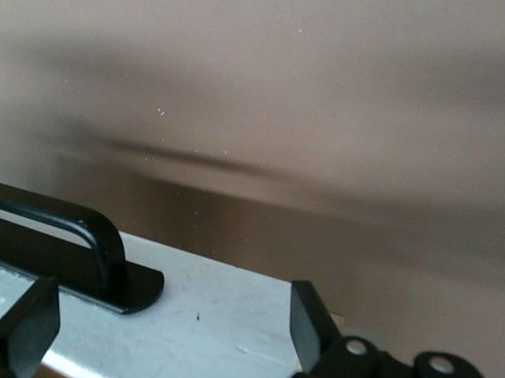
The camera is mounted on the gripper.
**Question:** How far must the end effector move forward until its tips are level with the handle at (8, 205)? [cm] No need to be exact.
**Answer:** 4 centimetres.

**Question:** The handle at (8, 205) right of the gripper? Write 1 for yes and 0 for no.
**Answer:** 0

